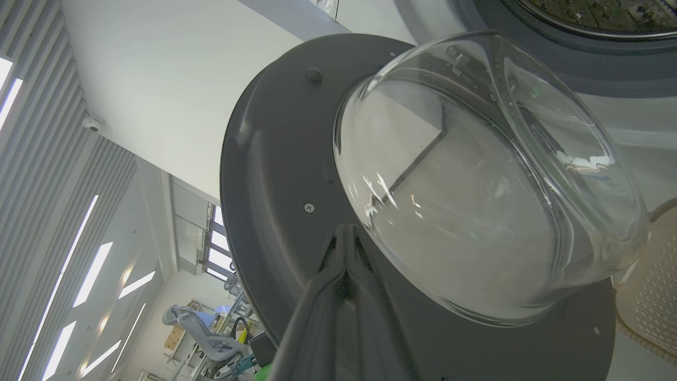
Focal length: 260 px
Measured in 3D, the distance from the spot at pixel [609, 79] to the spot at pixel [581, 63] is 0.039 m.
The distance between the lens and the spot at pixel [581, 63] is 0.312 m.
The estimated depth of the spot at pixel [475, 17] from the camera is 0.318 m.
Looking through the camera, the spot at pixel [556, 19] is about 0.328 m away.
Measured from the camera, the spot at pixel [517, 20] is 0.331 m away.
Between the spot at pixel [517, 20] and the spot at pixel [556, 19], the distance is 0.053 m.
